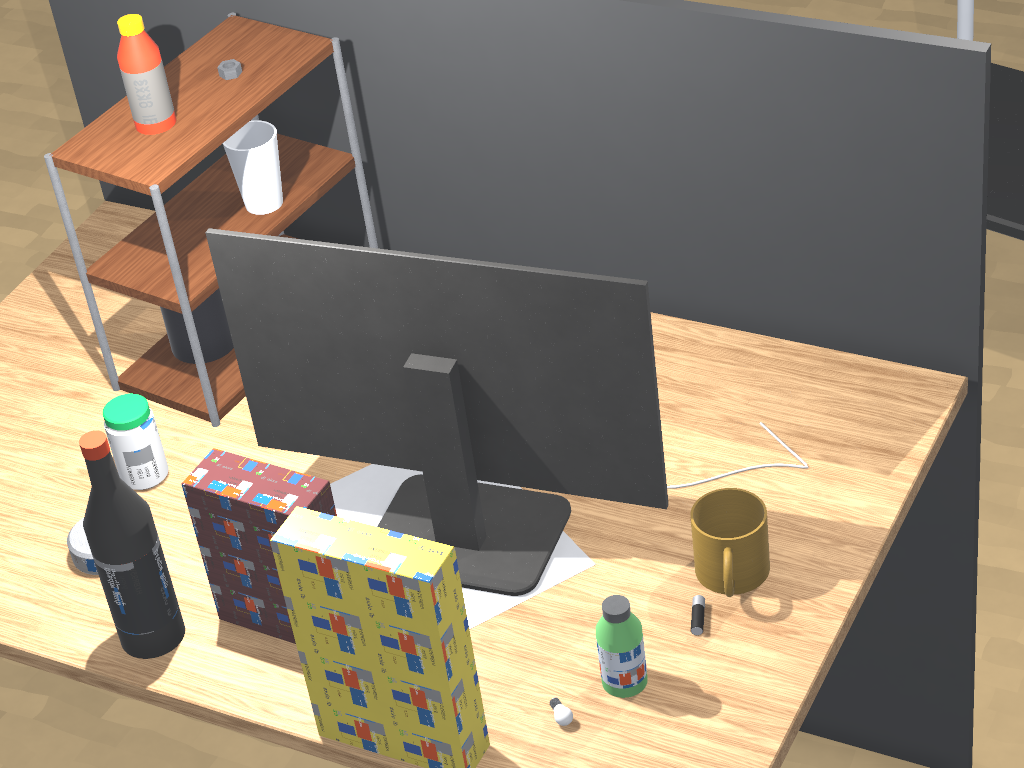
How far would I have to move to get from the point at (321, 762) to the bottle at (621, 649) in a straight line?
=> approx 1.17 m
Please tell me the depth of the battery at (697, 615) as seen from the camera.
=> I'd estimate 2.46 m.
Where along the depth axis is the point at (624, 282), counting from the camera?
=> It's about 2.28 m away.
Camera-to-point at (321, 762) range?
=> It's roughly 3.40 m from the lens.
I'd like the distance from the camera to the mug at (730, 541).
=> Close to 2.44 m.
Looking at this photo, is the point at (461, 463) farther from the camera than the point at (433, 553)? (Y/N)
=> Y.
